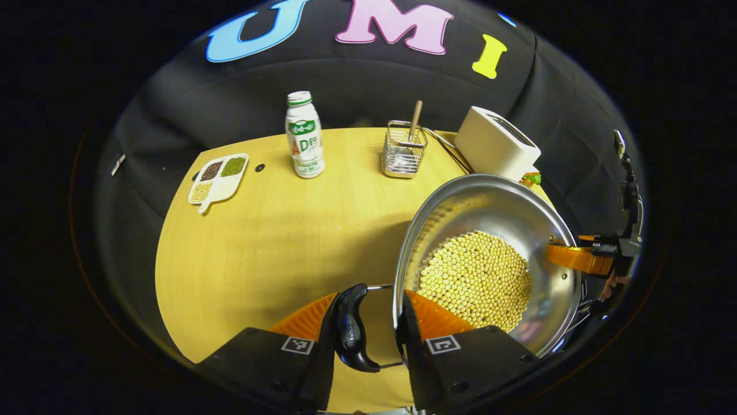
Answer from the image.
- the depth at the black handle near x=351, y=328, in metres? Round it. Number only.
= 0.09
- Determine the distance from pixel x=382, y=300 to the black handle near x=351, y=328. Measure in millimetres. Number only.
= 163
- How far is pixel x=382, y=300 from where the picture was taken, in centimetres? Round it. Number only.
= 24
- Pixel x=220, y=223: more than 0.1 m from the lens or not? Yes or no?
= Yes.
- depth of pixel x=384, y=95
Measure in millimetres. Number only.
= 473
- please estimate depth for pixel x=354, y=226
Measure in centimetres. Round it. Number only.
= 31
